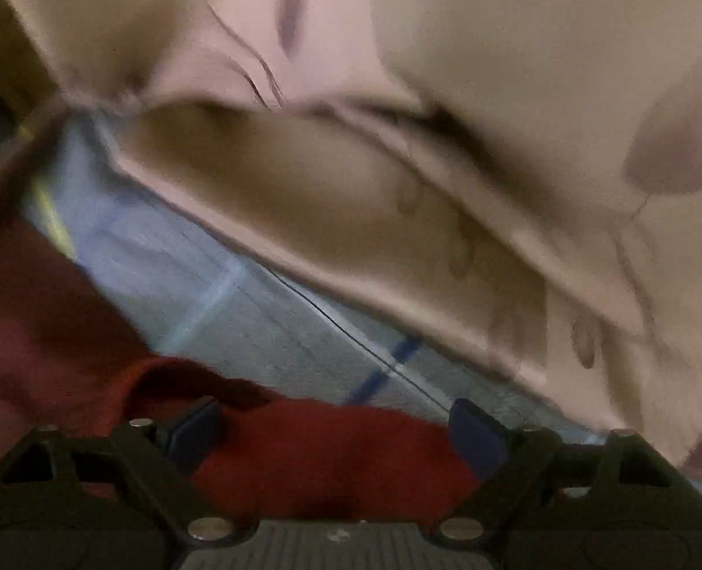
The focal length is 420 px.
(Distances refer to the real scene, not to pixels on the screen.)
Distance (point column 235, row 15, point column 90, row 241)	6.9 inches
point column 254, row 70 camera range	8.7 inches
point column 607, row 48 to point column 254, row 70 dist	7.5 inches
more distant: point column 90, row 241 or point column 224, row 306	point column 90, row 241
